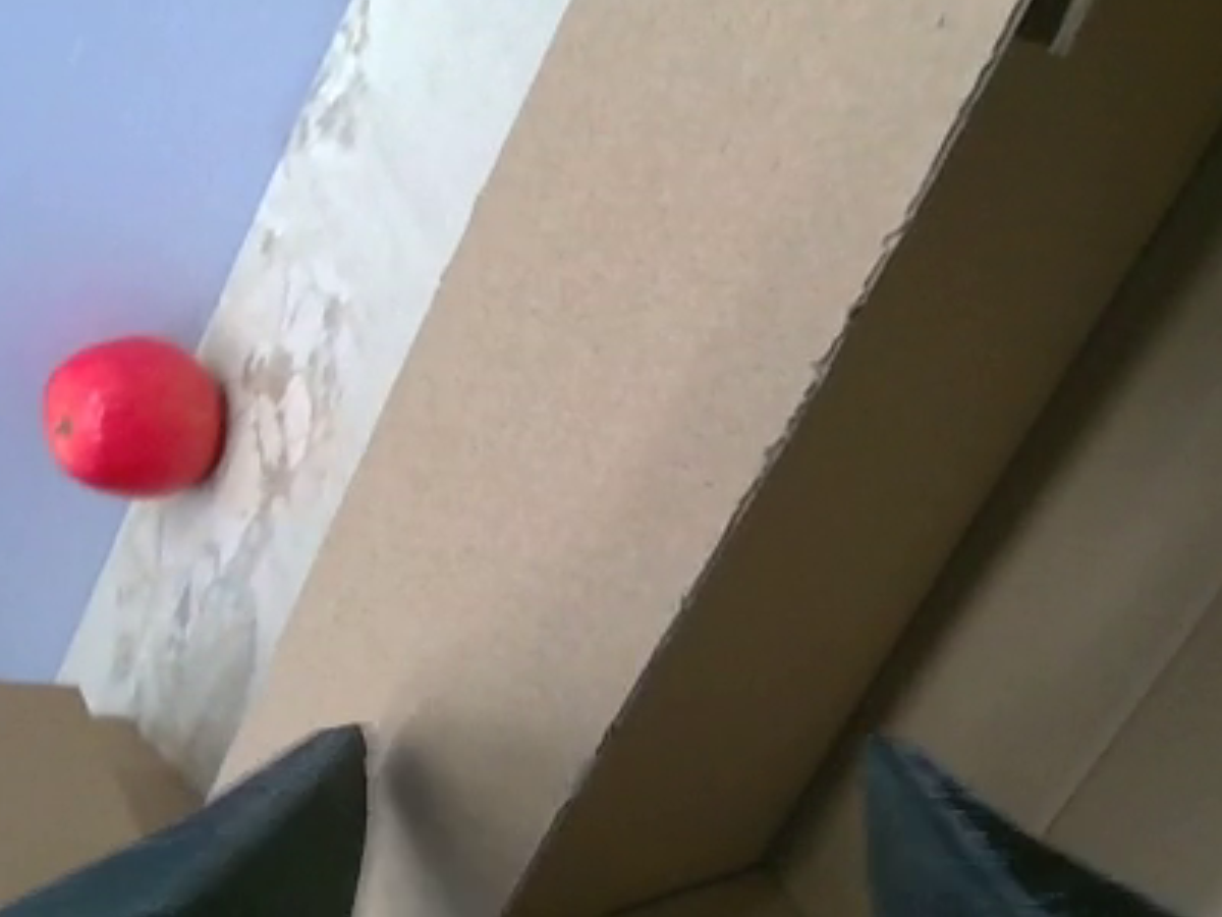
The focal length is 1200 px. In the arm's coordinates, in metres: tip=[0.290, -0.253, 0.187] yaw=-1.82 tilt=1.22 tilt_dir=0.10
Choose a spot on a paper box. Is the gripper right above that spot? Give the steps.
Paper box: pixel (1110, 405)
Spot straight below the gripper: (613, 757)
Gap right in the picture ≈ 0.003 m
Gap up in the picture ≈ 0.092 m
Picture right, in the arm's axes = (cos(yaw), sin(yaw)) = (cos(-1.82), sin(-1.82)) = (-0.247, -0.969)
Picture up, in the arm's axes = (-sin(yaw), cos(yaw)) = (0.969, -0.247)
Move = gap right · picture right + gap up · picture up = 0.003 · (-0.247, -0.969) + 0.092 · (0.969, -0.247) = (0.088, -0.026) m
New position = tip + move = (0.290, -0.253) + (0.088, -0.026) = (0.378, -0.279) m
Length of the move = √(0.088² + (-0.026)²) = 0.092 m
Lined up (within 0.02 m)? 0.092 ≥ 0.02, so no
